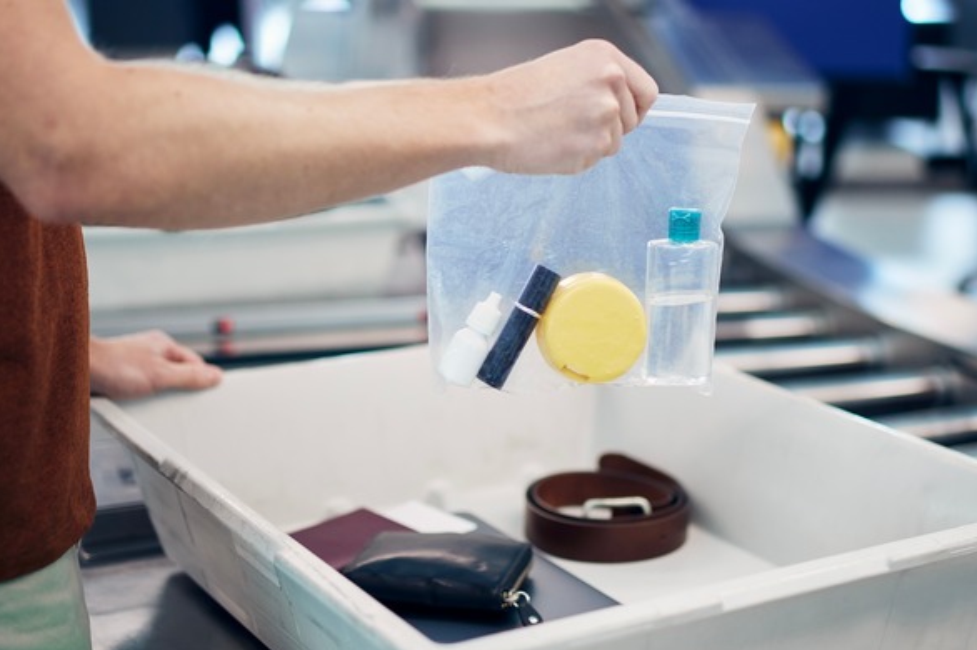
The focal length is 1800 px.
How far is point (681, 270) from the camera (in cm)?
112.8
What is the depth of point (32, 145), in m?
0.844
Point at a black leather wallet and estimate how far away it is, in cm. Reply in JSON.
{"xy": [445, 572], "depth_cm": 108.2}
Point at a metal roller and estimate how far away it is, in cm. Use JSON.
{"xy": [884, 390], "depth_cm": 176.6}
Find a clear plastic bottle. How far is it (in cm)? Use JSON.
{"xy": [681, 302], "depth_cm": 112.5}
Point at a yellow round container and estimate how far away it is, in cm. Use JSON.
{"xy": [592, 329], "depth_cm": 105.4}
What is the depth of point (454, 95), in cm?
94.7
